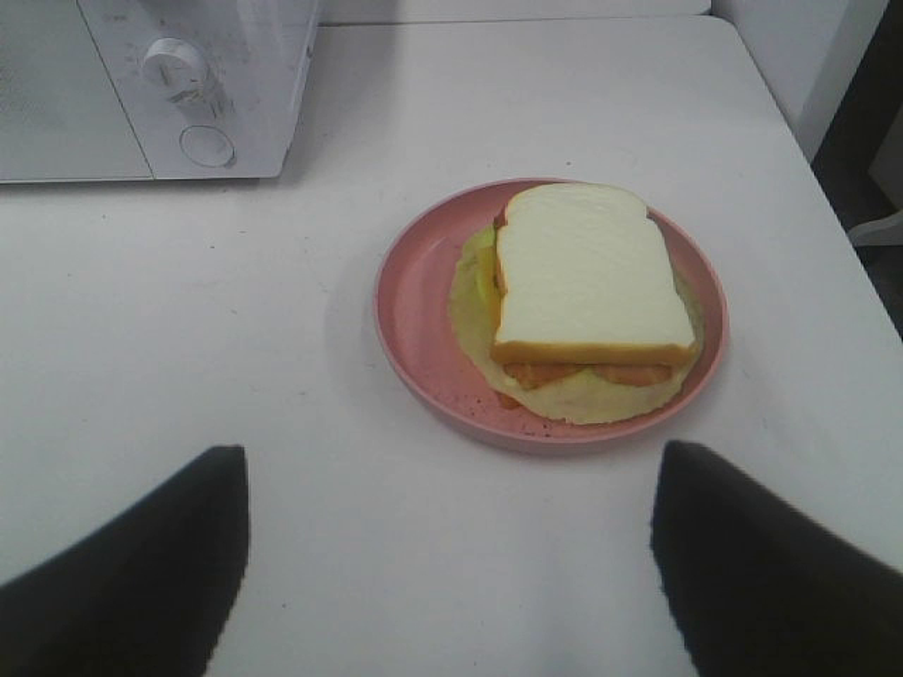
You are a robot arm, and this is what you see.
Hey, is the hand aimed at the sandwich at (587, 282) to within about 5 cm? no
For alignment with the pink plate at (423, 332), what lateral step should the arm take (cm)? Just about 1.1 cm left.
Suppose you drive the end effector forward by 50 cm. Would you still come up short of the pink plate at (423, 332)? no
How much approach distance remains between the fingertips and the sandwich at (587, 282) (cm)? Looks like 27.7 cm.
